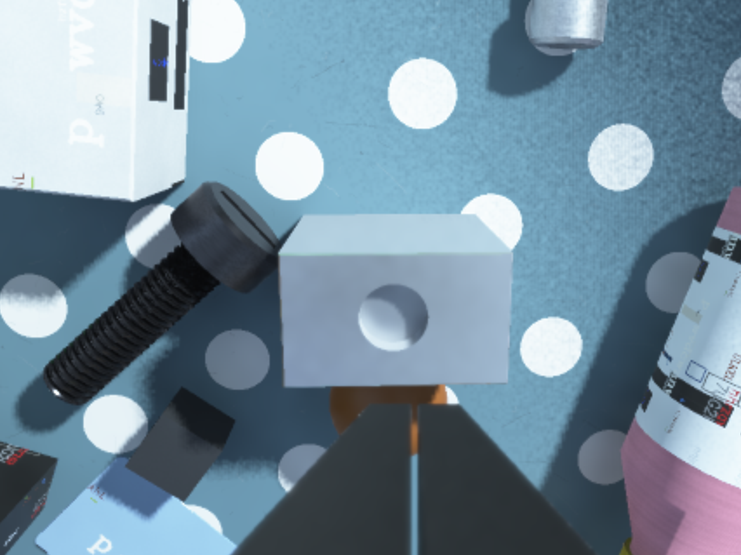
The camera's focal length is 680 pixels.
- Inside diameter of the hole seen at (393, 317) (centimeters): 2
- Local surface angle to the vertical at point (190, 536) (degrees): 90
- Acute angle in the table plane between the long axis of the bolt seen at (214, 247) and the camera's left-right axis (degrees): 42
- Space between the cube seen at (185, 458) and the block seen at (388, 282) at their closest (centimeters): 5
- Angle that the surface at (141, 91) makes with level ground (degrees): 88
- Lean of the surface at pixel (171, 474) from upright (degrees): 90
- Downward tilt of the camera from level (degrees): 76
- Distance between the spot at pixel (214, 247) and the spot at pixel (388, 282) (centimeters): 6
